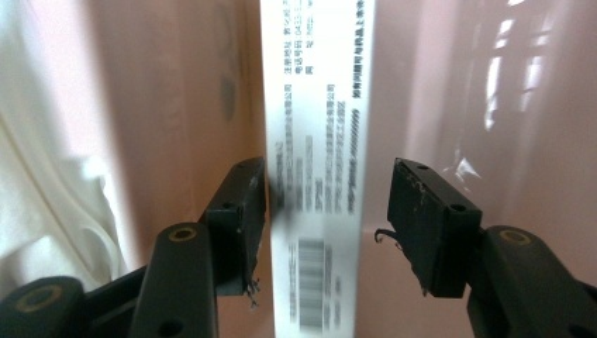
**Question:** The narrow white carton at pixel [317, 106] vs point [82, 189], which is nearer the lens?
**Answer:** narrow white carton at pixel [317, 106]

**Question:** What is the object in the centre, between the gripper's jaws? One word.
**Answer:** box

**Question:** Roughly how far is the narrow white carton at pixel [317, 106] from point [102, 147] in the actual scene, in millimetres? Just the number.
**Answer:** 187

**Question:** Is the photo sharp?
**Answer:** No, it is a bit soft and blurry, so the small print is hard to read.

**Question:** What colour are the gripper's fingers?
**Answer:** black

